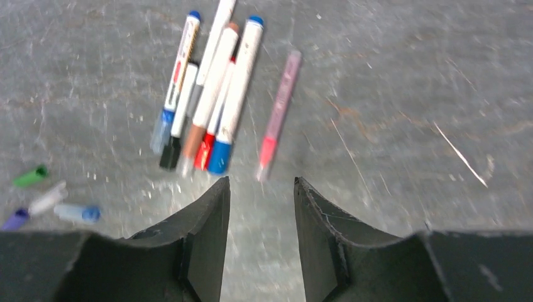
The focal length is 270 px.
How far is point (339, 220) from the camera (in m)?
0.087
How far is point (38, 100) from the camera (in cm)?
27.4
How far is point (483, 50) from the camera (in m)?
0.229
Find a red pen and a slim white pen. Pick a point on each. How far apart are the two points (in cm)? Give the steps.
Red pen: pixel (287, 82), depth ≈ 24.4 cm
Slim white pen: pixel (230, 36), depth ≈ 23.4 cm
Gap across the image ≈ 6.2 cm
Depth gap = 24.4 − 23.4 = 1.0 cm
Straight-line distance = √(gap across the image² + depth gap²) = √(6.2² + 1.0²) = 6.3 cm
